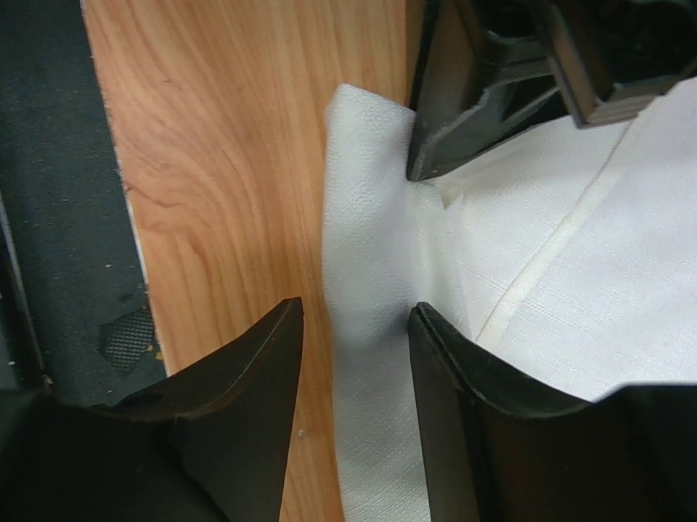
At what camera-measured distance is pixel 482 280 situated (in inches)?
7.10

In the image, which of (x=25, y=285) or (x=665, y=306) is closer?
(x=25, y=285)

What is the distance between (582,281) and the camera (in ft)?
0.630

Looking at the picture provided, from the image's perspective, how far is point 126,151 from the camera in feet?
0.471

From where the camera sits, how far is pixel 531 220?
0.184m

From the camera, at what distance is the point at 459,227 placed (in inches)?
6.90

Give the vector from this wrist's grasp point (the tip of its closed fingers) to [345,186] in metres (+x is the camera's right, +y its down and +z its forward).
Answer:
(-0.003, -0.041, 0.007)

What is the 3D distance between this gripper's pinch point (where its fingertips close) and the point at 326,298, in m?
0.019

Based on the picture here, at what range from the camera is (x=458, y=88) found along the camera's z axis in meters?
0.092

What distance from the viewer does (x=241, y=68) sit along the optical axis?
15.1 centimetres

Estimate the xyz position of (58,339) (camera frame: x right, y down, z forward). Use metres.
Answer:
(-0.098, 0.027, 0.159)

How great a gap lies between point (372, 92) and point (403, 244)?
0.053 meters

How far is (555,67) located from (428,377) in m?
0.071

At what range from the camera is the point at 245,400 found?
0.258 feet

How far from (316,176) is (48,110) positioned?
89 millimetres

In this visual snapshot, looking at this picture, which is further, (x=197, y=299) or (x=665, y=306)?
(x=665, y=306)

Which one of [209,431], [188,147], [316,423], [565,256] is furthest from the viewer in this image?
[565,256]

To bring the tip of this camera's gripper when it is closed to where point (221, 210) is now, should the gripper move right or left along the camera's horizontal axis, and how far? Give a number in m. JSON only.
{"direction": "left", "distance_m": 0.043}

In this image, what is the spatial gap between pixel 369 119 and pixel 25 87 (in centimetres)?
11.0

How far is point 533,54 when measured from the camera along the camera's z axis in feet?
0.251

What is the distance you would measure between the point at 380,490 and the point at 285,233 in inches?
4.04

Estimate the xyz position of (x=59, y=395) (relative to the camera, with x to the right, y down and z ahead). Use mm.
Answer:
(-99, 46, 161)

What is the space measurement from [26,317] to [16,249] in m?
0.023

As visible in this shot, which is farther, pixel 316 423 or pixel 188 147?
pixel 316 423

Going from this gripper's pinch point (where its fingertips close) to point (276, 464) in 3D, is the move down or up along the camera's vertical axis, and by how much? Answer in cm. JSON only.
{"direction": "down", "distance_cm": 2.9}

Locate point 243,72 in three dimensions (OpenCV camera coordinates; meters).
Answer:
(-0.034, -0.061, 0.151)

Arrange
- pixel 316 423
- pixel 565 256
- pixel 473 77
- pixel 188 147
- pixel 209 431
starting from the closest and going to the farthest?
pixel 209 431, pixel 473 77, pixel 188 147, pixel 316 423, pixel 565 256
